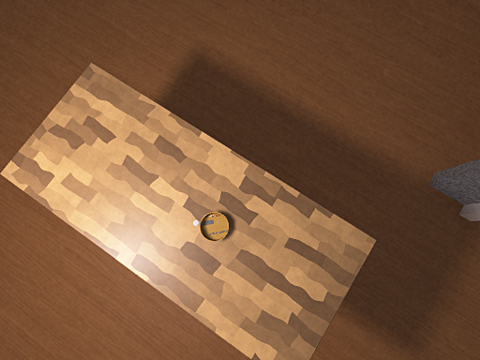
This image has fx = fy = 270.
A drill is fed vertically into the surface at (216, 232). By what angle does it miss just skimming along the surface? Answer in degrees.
~90°
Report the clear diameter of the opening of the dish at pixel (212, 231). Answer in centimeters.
~9.1 centimeters
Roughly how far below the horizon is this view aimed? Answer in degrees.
~79°
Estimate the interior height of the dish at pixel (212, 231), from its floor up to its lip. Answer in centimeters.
~2.1 centimeters
